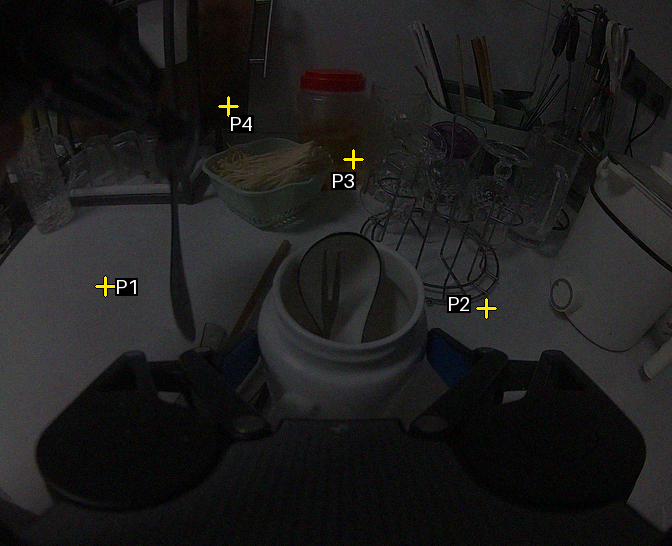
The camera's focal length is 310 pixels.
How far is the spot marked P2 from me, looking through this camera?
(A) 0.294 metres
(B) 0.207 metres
(A) 0.294 metres
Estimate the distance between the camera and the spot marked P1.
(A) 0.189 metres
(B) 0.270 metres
(B) 0.270 metres
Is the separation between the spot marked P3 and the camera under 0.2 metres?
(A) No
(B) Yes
(A) No
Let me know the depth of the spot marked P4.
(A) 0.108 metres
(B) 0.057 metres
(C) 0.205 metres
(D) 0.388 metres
(D) 0.388 metres
